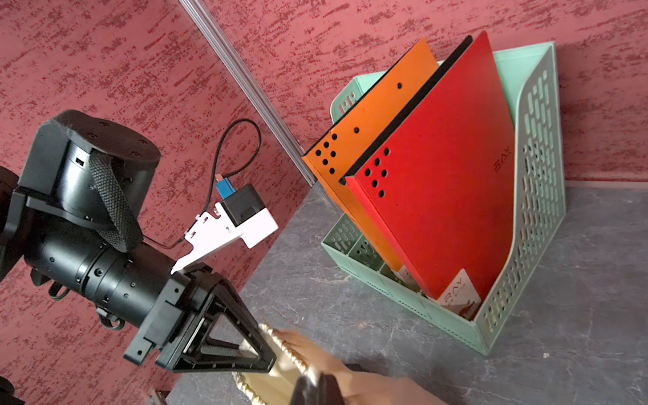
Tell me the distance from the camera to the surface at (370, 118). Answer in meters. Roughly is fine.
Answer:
0.42 metres
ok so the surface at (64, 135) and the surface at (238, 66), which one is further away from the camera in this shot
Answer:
the surface at (238, 66)
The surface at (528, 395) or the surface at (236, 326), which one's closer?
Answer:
the surface at (236, 326)
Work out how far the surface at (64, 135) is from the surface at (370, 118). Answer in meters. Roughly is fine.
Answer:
0.33 metres
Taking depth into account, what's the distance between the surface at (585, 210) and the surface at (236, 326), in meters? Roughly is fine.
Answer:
0.55 metres
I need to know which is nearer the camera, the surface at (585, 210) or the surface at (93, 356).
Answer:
the surface at (585, 210)
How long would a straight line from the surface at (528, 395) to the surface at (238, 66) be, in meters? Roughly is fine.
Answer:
0.86 metres
